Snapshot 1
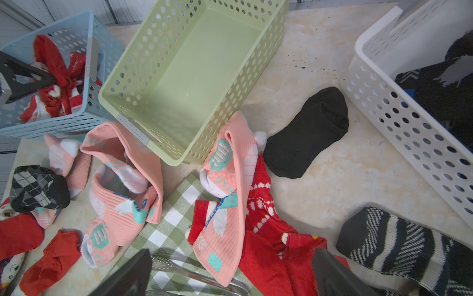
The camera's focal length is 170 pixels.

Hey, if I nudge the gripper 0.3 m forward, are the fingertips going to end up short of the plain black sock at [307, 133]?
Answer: no
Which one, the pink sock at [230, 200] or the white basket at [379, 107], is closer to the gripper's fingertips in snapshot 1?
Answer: the pink sock
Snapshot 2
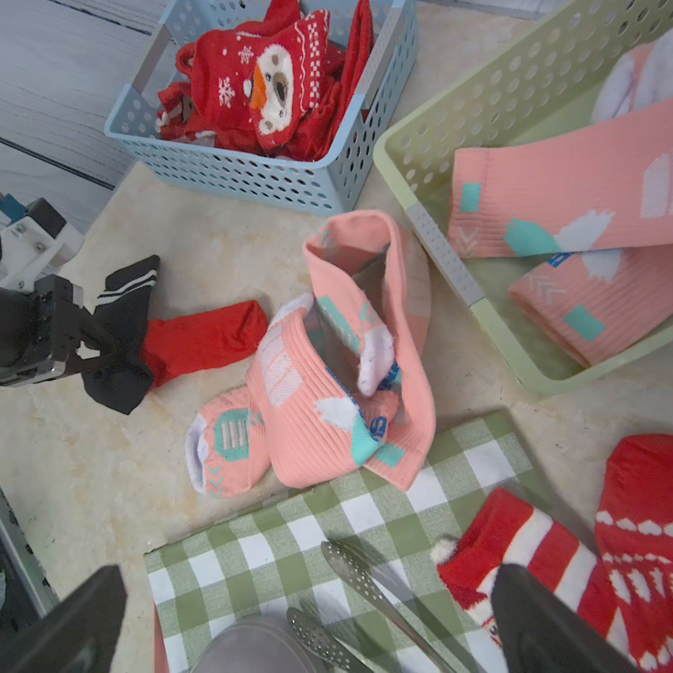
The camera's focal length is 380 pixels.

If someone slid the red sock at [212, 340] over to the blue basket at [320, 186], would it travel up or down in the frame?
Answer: up
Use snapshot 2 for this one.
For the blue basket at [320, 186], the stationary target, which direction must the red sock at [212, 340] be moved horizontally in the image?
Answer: right
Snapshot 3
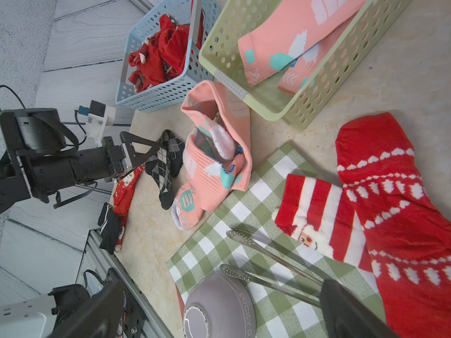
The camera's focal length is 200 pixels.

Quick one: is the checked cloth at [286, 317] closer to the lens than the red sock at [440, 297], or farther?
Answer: farther
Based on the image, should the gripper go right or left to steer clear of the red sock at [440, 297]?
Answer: left
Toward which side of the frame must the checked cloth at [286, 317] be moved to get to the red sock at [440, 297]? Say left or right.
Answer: right
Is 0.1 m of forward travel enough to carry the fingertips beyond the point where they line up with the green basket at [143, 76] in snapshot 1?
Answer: no
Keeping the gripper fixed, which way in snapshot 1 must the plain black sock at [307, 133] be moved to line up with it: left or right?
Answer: left
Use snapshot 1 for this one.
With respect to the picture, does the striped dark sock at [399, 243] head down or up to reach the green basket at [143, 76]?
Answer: up
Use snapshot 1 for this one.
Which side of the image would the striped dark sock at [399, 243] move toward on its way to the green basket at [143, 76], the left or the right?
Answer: left
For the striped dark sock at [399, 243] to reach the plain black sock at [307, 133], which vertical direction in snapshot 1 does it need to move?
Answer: up
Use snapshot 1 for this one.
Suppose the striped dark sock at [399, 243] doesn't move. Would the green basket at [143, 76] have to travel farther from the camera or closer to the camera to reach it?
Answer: closer
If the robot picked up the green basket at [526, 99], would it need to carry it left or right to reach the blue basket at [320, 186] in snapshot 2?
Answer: left
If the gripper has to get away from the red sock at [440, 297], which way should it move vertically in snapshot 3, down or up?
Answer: up
